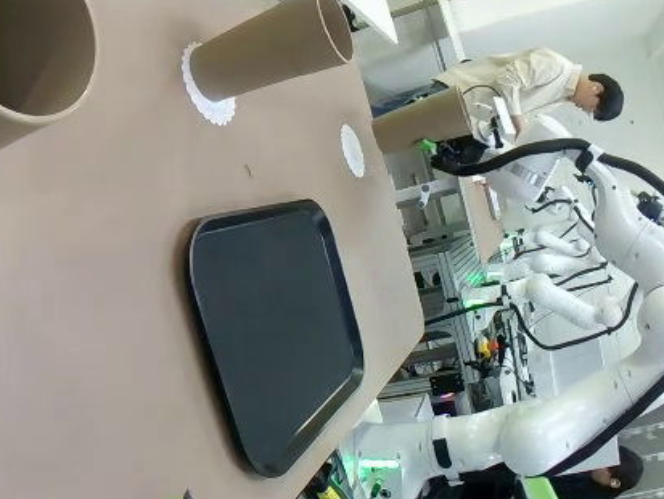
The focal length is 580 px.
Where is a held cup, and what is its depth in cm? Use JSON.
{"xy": [423, 119], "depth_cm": 97.7}
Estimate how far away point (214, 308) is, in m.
0.534
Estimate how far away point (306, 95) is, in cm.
84.4
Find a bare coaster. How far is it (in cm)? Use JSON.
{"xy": [352, 153], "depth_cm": 99.3}
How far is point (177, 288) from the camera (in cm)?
49.1
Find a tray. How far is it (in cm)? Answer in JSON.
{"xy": [272, 327], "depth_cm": 62.7}
